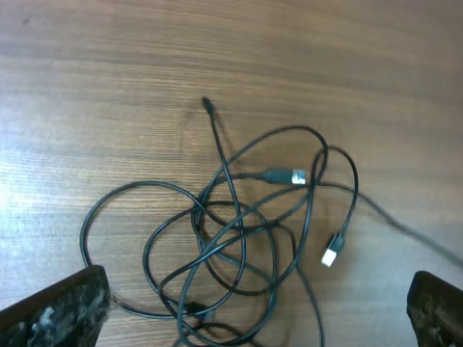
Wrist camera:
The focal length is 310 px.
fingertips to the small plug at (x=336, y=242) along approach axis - 0.179 metres
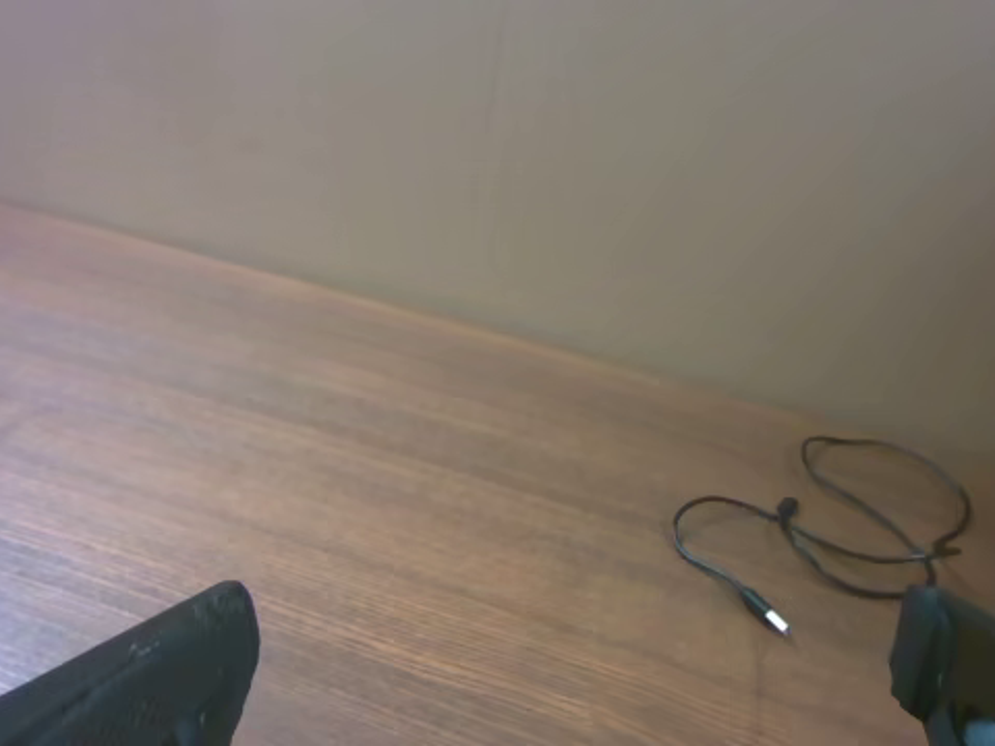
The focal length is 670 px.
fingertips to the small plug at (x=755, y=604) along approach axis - 0.215 metres
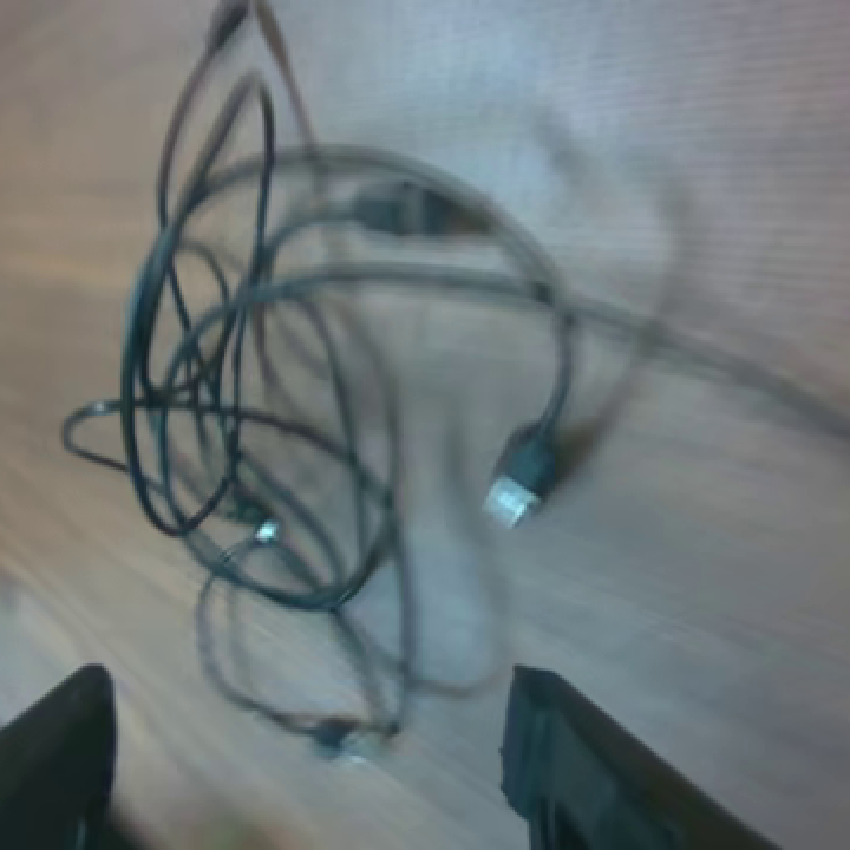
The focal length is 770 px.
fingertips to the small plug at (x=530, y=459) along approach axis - 0.118 metres
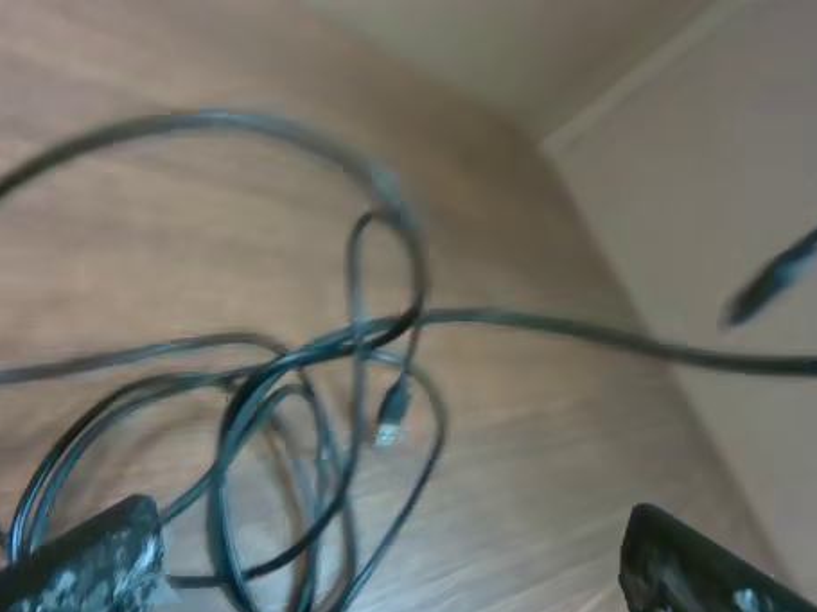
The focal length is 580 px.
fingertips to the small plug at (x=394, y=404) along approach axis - 0.196 metres
